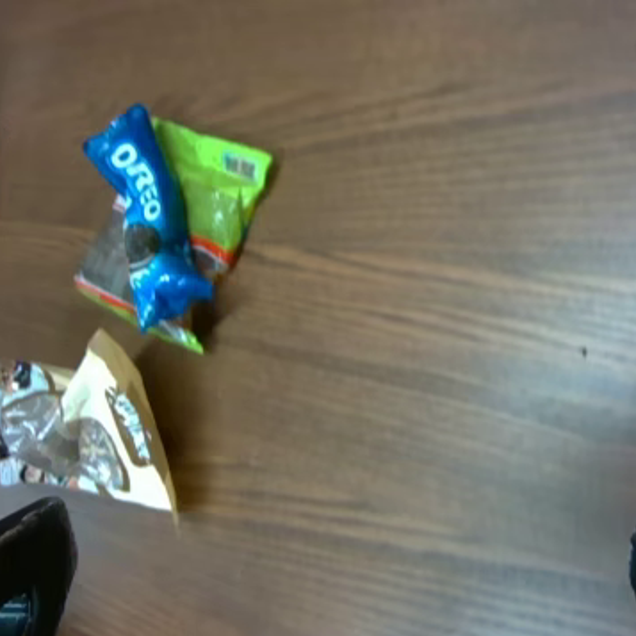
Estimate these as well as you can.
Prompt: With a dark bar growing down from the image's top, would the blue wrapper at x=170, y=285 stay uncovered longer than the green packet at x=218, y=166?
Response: yes

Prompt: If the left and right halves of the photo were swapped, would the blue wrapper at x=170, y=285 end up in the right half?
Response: yes

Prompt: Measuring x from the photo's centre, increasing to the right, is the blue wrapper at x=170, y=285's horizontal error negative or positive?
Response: negative

